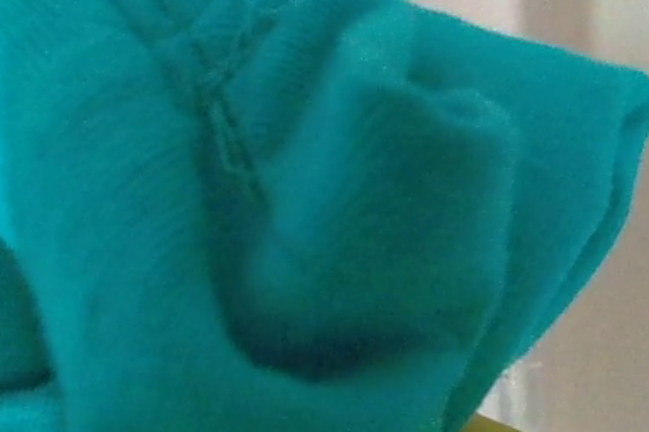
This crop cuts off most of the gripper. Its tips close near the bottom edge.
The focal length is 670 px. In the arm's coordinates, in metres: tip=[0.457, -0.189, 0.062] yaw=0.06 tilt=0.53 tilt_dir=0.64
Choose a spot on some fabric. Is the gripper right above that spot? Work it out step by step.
Fabric: pixel (390, 238)
Going straight down, the gripper lands at: (255, 311)
Error right in the picture: about -0.012 m (measured parallel to the ground, though from here the point appears right of the landing spot)
Error up in the picture: about 0.035 m
Picture right, in the arm's axes = (cos(yaw), sin(yaw)) = (cos(0.06), sin(0.06)) = (0.998, 0.060)
Picture up, in the arm's axes = (-sin(yaw), cos(yaw)) = (-0.060, 0.998)
Move = error right * picture right + error up * picture up = -0.012 * (0.998, 0.060) + 0.035 * (-0.060, 0.998) = (-0.014, 0.034) m
New position = tip + move = (0.457, -0.189) + (-0.014, 0.034) = (0.443, -0.155) m
Distance to move = sqrt((-0.014)^2 + 0.034^2) = 0.037 m
Lined up (within 0.02 m)? 0.037 >= 0.02, so no
